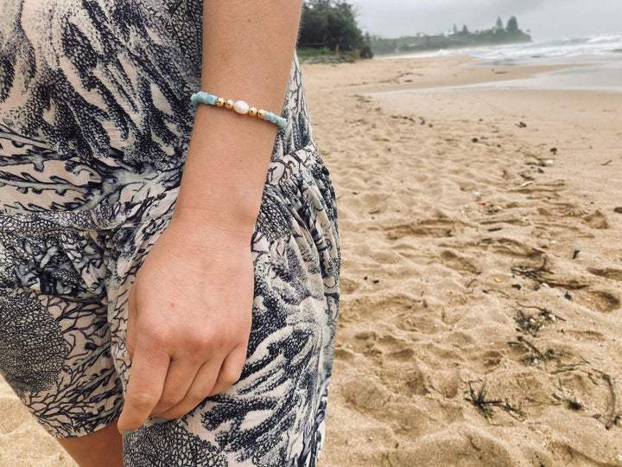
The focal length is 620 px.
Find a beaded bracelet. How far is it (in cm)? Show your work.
Pixel: (238, 108)
Opposite edges: (192, 95), (287, 122)
Size in the image = √((287 - 192)² + (122 - 95)²) = 99 px
Physical size ≈ 6.3 cm
Depth = focal length × physical size / size in the image = 620 × 6.3 / 99 = 39.5 cm
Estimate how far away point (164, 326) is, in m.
0.376
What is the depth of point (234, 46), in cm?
39.0
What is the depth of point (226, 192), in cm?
39.8
